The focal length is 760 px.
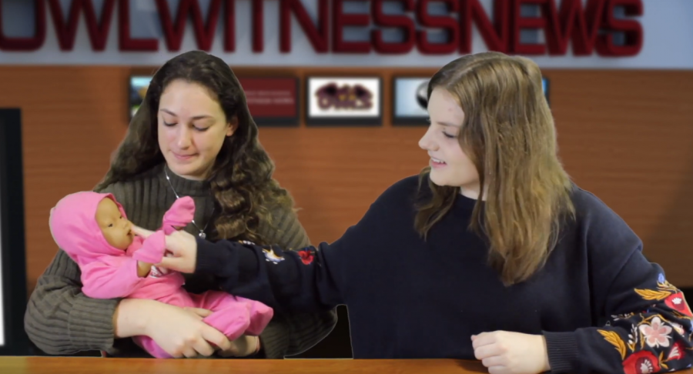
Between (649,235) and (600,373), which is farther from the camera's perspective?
(649,235)

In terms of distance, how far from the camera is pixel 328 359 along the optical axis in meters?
1.41

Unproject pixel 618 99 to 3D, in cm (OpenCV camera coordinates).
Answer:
(198, -64, 551)

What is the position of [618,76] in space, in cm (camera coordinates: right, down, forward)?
(197, -80, 548)

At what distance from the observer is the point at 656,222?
18.6 feet

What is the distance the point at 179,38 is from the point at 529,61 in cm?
378

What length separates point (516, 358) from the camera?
4.38ft

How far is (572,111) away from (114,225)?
4477 millimetres

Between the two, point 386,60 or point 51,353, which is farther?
point 386,60

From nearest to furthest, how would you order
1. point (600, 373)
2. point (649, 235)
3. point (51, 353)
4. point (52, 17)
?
point (600, 373) → point (51, 353) → point (52, 17) → point (649, 235)

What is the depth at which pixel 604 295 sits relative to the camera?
149cm

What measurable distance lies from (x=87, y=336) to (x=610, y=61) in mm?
4766

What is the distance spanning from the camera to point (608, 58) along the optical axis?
547 centimetres

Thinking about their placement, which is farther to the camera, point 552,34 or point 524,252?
point 552,34

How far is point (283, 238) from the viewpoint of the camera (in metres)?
1.78

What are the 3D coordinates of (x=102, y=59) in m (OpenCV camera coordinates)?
(-1.59, -0.83, 4.94)

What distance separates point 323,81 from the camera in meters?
5.14

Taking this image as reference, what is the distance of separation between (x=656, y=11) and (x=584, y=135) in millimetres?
1024

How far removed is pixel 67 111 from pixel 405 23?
232 centimetres

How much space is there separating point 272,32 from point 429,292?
3805mm

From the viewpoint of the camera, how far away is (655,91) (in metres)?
5.54

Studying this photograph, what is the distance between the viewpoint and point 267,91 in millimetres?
5074

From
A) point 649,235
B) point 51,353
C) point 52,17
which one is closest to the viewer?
point 51,353
